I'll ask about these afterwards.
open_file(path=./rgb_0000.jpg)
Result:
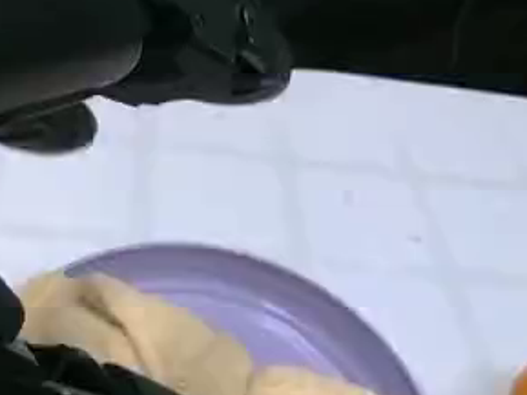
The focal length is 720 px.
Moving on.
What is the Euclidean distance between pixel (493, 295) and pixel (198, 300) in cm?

around 17.7 cm

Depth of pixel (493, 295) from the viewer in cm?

around 42.9 cm

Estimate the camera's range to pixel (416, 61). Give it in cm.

around 92.4 cm

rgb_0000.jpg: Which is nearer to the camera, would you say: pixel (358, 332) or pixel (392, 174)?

pixel (358, 332)

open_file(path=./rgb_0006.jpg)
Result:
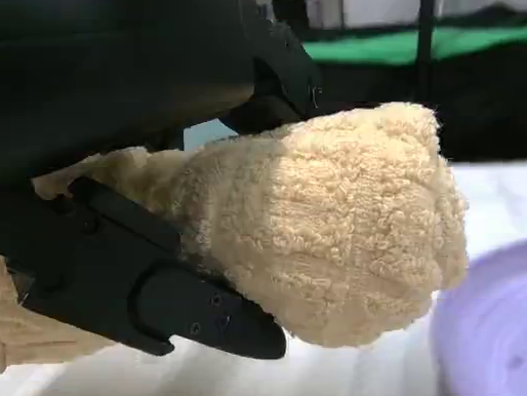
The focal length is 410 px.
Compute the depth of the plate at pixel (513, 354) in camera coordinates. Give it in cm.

around 17.3 cm

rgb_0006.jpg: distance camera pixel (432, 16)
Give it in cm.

around 68.4 cm

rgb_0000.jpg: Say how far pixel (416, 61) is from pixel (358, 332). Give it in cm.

around 63.0 cm

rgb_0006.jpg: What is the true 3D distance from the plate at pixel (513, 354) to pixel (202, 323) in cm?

around 14.9 cm

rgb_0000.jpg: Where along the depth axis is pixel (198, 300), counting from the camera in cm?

around 35.7 cm

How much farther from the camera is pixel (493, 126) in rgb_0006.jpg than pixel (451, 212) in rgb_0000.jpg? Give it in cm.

23.4 cm

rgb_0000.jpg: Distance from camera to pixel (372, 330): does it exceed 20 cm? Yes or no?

yes

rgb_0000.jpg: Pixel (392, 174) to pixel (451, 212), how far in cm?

around 4.6 cm

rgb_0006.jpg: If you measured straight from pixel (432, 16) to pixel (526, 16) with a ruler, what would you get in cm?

around 40.1 cm

